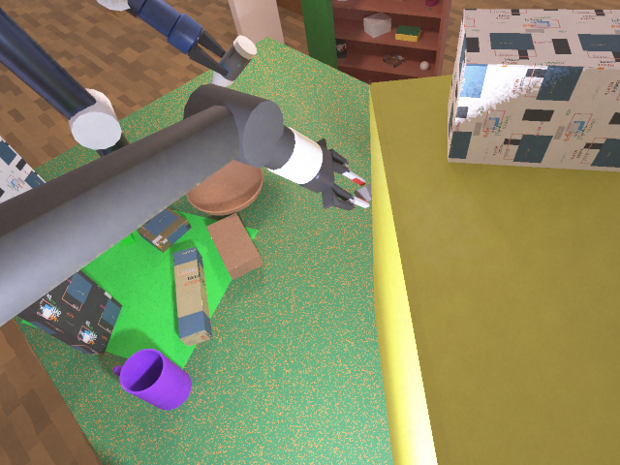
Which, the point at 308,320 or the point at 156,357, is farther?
the point at 308,320

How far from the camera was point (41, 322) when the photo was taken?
652mm

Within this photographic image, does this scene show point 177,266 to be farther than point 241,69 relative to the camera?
No

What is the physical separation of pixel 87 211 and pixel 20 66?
2.114ft

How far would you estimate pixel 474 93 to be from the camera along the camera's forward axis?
238mm

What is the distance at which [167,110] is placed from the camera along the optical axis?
3.894 feet

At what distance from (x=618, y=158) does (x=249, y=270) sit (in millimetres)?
668

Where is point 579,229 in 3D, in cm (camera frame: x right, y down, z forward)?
(17.1, -0.2, 23.9)

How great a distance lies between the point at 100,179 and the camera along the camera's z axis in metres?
0.291

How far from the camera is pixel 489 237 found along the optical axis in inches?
9.64

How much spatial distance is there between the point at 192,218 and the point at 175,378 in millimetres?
385

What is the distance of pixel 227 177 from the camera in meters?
0.982

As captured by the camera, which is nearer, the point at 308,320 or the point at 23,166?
the point at 308,320

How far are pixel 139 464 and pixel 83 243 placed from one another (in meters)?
0.527

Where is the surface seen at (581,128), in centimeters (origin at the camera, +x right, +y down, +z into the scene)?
(17.3, -6.6, 24.0)

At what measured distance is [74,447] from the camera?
145.9 cm

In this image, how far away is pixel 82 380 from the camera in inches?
29.19
